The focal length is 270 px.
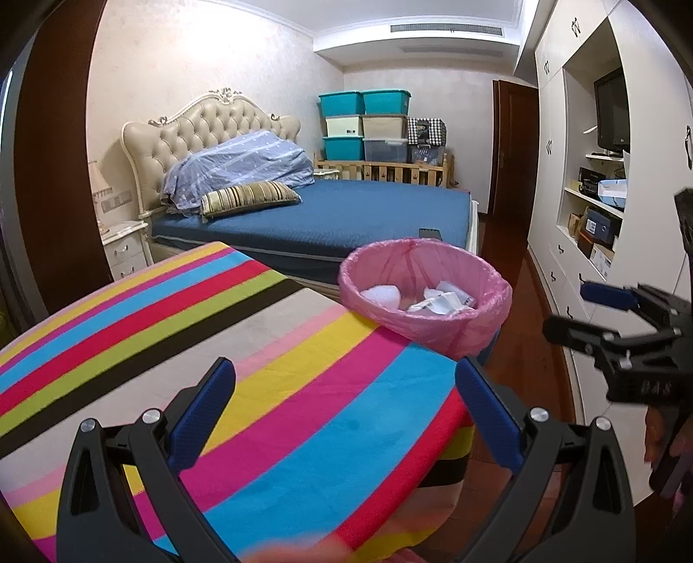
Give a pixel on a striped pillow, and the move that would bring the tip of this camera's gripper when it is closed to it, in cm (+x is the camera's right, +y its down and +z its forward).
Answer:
(249, 197), offset (-51.0, -49.7, 117.3)

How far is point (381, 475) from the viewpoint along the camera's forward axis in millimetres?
148

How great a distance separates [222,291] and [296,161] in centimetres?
194.5

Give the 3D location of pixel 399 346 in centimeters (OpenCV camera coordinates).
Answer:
(5.6, 6.3, 26.9)

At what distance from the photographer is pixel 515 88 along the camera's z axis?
7.464ft

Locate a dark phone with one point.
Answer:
(430, 234)

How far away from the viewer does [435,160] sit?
9.097ft

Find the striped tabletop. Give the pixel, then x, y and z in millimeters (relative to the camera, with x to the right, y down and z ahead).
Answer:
[243,347], at (-109, 66, 265)

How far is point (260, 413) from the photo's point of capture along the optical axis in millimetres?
193

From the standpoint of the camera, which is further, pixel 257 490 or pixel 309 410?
pixel 309 410

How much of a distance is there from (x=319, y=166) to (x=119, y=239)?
2.822 meters

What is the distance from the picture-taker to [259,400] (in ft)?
0.672

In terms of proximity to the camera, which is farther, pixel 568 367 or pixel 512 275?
pixel 512 275

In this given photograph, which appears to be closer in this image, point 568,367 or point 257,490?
point 257,490

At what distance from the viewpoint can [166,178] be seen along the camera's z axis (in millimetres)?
1382

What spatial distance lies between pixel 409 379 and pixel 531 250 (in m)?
2.712

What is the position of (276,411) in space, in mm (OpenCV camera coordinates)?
(-57, 104, 197)

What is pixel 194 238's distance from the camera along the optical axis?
129.4 cm

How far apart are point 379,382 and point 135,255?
1.720 meters

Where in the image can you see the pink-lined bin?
(425, 295)

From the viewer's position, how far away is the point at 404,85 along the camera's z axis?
3.110m

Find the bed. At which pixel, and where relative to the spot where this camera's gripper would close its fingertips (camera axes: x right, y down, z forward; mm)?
[347,212], offset (5, -372, 1093)
